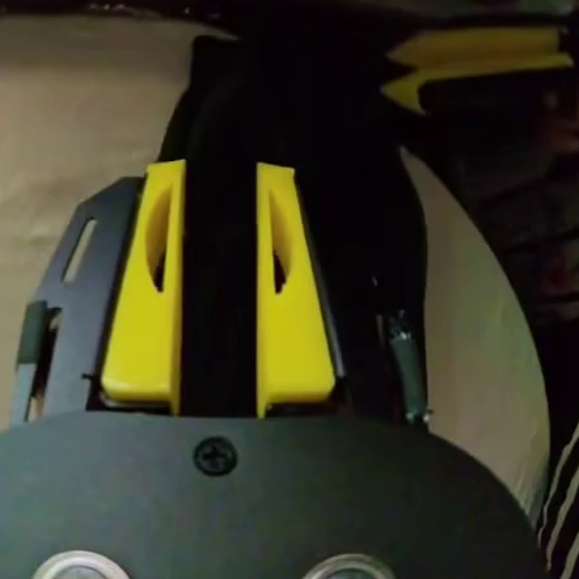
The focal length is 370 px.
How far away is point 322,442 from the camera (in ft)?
0.196

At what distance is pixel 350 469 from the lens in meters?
0.058

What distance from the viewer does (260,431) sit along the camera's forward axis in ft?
0.195

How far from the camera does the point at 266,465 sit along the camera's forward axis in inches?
2.22

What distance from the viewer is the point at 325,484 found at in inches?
2.21

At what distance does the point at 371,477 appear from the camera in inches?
2.27
